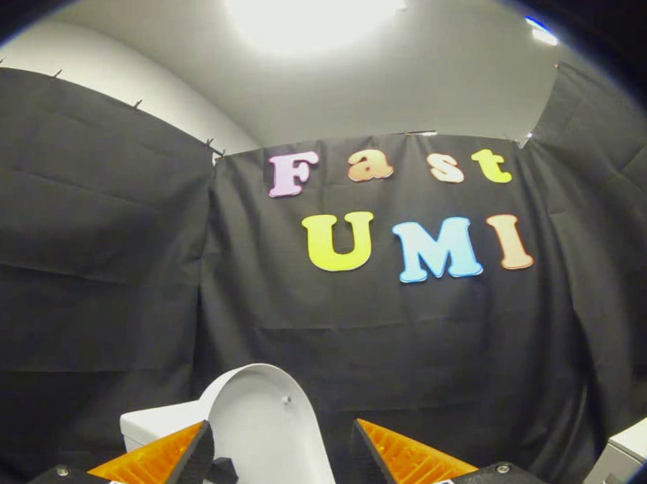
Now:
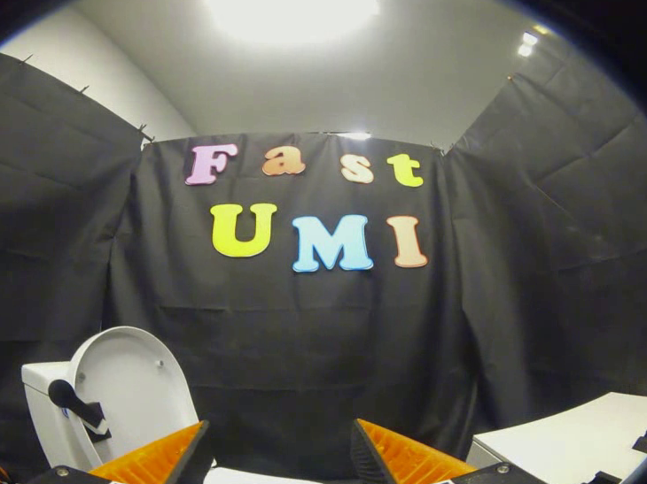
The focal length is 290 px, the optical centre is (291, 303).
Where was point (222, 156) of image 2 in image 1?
[302, 164]
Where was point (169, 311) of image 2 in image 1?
[269, 334]
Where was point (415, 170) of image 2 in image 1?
[500, 165]
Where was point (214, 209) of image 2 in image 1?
[306, 221]
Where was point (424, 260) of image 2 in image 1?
[530, 260]
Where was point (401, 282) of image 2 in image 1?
[509, 286]
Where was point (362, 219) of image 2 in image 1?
[463, 222]
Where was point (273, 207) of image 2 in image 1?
[369, 215]
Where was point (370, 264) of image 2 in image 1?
[480, 269]
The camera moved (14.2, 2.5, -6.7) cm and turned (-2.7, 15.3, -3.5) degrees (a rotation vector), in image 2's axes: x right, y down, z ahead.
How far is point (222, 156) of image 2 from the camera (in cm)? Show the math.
In image 1: (302, 164)
Lens distortion: too large to triangulate
Depth ≈ 153.2 cm
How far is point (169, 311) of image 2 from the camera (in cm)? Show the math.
In image 1: (269, 334)
Lens distortion: too large to triangulate
Depth ≈ 124.8 cm
